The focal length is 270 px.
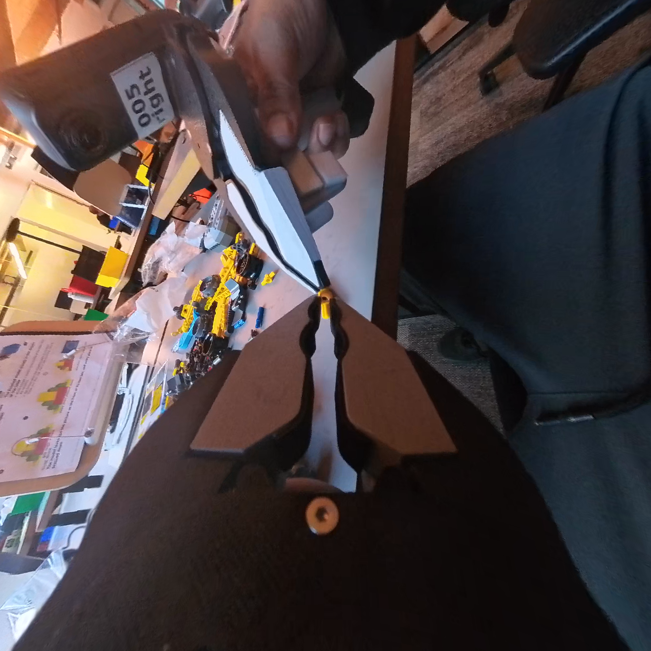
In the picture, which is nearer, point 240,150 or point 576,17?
point 240,150

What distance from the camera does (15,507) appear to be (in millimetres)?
1482

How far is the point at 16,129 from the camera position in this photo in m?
4.398

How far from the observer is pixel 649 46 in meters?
0.660

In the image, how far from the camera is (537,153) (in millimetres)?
216

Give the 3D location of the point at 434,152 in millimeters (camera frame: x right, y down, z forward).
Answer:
(422, -671, 1061)

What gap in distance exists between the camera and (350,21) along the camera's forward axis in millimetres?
171

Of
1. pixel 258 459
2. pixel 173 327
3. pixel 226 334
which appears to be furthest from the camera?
pixel 173 327

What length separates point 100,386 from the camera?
1.754 feet

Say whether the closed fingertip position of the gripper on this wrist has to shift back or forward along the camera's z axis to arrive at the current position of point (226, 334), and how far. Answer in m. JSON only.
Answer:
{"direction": "forward", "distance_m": 0.190}

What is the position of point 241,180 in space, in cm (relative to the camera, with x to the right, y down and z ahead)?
(-4.8, -8.3, 15.7)

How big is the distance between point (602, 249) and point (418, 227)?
149mm

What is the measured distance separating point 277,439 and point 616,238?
225 millimetres

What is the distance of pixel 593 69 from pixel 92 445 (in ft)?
4.814

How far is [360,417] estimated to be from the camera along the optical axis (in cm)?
7.2

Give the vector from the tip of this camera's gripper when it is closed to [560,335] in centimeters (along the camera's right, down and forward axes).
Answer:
(15.0, 2.2, 2.2)

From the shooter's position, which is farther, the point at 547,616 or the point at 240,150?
the point at 240,150

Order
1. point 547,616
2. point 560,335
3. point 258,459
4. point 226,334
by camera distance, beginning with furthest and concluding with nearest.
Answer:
1. point 226,334
2. point 560,335
3. point 258,459
4. point 547,616

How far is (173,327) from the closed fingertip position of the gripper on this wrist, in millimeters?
524

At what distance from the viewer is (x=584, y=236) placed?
0.177m

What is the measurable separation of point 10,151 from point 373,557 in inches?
301.80

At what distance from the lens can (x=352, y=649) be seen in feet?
0.121

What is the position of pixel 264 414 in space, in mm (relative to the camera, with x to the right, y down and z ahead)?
(-16, 24, 73)

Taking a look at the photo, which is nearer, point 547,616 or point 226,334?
point 547,616

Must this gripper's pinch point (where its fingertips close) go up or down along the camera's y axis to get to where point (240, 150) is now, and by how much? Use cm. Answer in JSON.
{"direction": "up", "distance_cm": 7.3}

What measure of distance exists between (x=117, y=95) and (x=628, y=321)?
1.011 feet

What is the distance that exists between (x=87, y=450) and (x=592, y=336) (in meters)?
0.684
